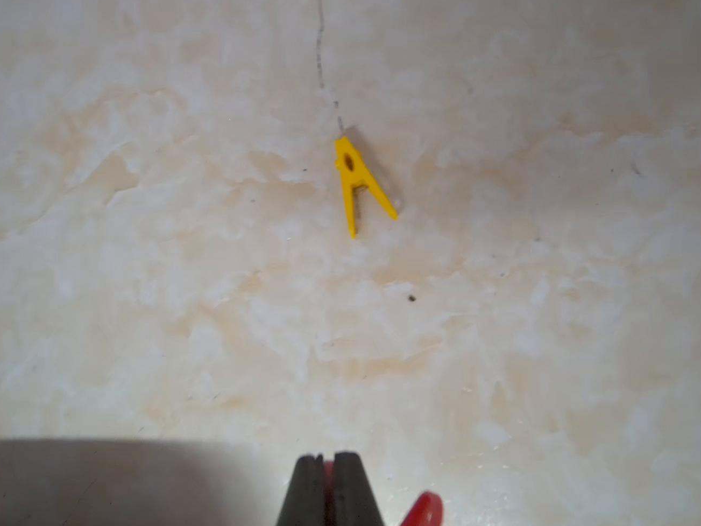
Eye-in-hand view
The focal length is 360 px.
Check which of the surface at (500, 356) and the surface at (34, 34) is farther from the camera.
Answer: the surface at (34, 34)
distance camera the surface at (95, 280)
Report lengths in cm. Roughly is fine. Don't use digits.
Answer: twenty-four centimetres
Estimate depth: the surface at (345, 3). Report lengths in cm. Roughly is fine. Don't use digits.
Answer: twenty-four centimetres
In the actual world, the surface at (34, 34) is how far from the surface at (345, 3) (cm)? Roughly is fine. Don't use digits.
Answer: twenty-three centimetres
